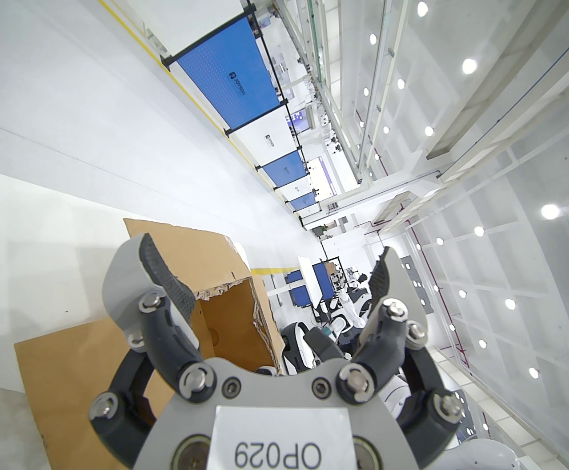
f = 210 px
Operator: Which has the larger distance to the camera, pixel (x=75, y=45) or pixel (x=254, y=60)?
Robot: pixel (x=254, y=60)
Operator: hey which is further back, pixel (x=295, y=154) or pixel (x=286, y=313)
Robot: pixel (x=295, y=154)
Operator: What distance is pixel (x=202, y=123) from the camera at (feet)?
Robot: 9.5 ft
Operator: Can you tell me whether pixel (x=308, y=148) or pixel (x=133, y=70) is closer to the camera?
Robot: pixel (x=133, y=70)
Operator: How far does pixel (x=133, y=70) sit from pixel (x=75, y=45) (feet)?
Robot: 2.0 ft
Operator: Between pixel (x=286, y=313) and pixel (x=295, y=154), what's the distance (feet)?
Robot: 11.4 ft
